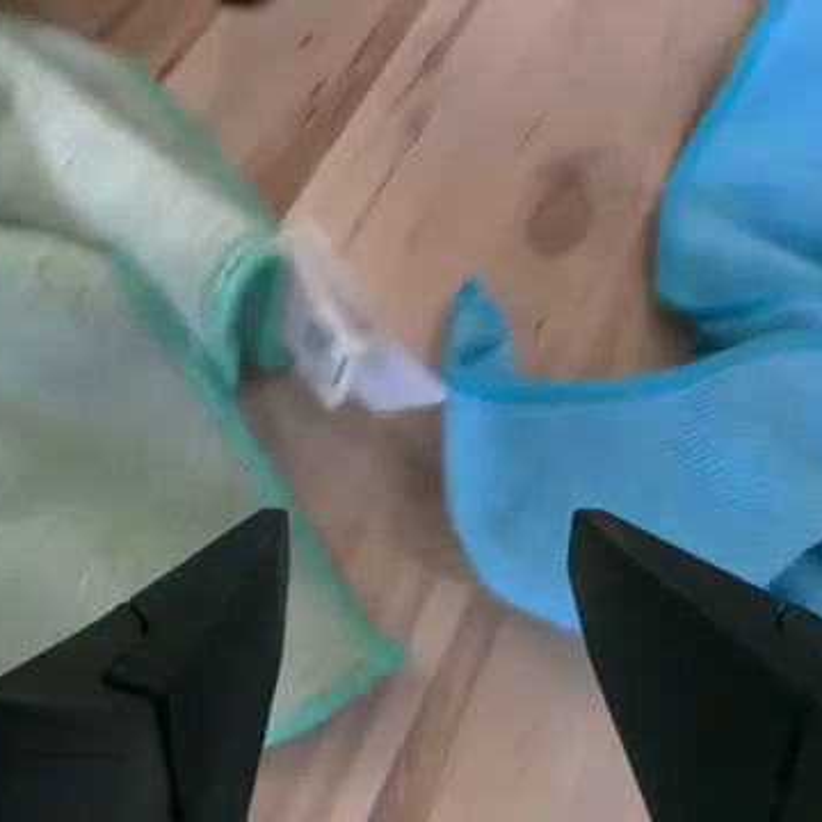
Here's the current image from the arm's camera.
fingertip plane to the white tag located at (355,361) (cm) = 6
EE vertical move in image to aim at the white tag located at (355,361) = up
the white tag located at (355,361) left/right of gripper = left
